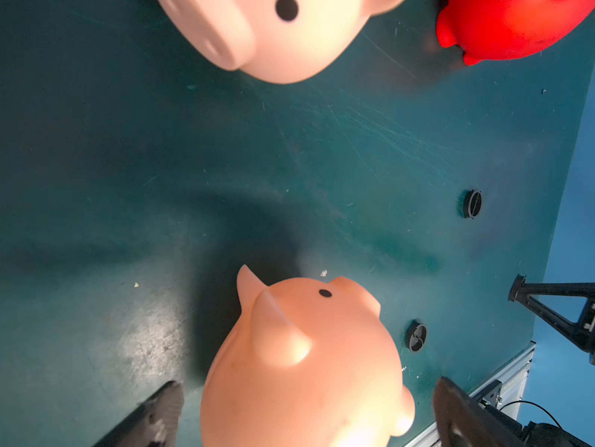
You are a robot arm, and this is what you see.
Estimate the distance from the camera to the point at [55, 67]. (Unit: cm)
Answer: The camera is 11.4 centimetres from the point at [55, 67].
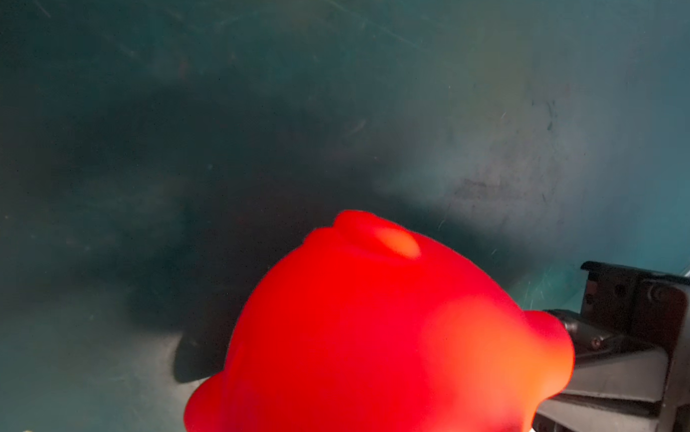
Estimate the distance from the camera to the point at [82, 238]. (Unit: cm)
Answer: The camera is 11.9 centimetres from the point at [82, 238].
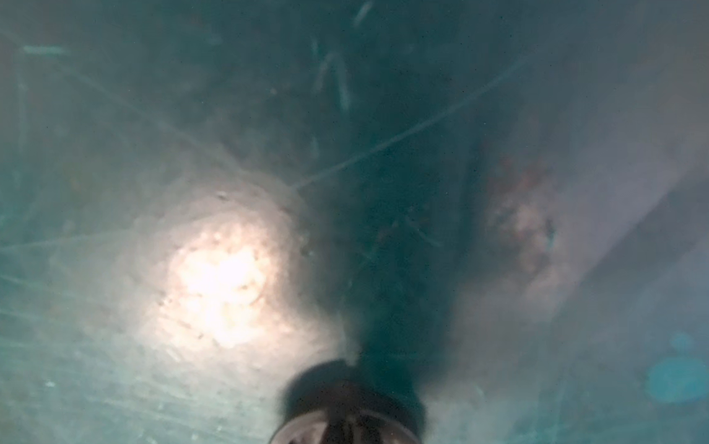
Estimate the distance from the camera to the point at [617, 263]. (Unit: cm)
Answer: The camera is 7.3 centimetres from the point at [617, 263].
